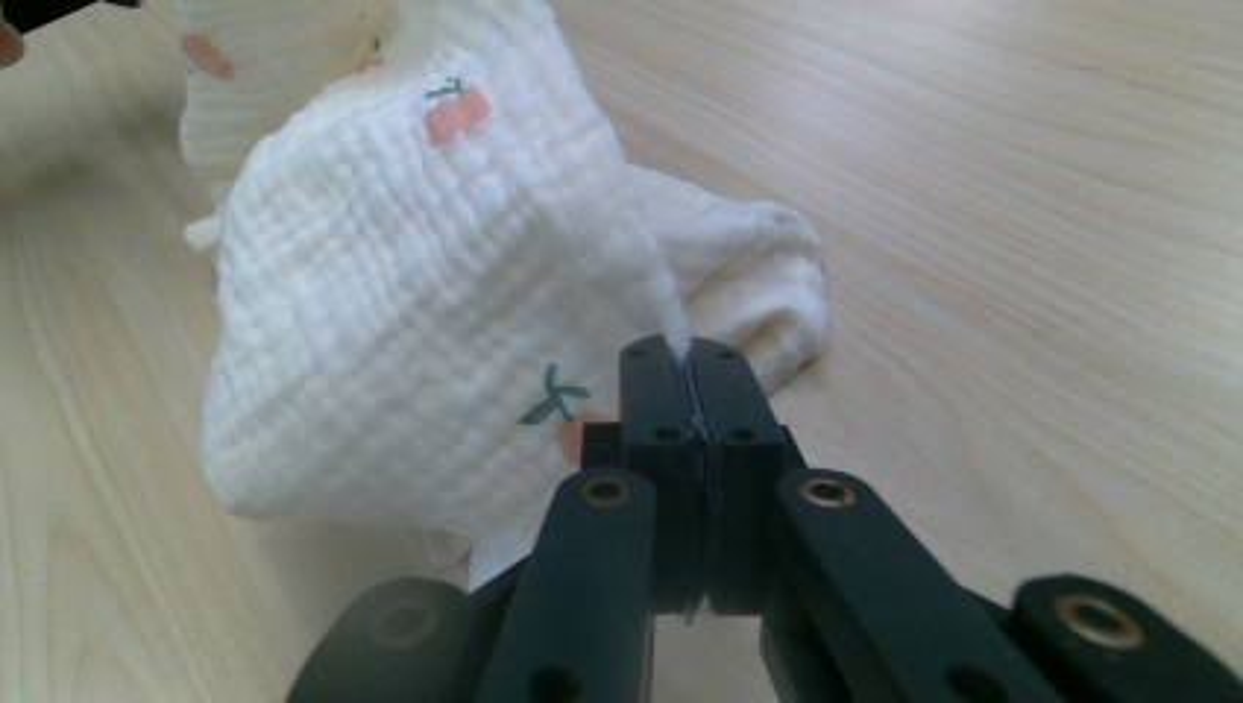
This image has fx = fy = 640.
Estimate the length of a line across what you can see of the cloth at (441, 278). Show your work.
Real span ≈ 13.7 cm
Edge pixels: (221, 278), (822, 278)
Apparent span = 822 − 221 = 601 px
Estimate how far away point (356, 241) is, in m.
0.106
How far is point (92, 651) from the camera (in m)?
0.149
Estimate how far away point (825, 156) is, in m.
0.211
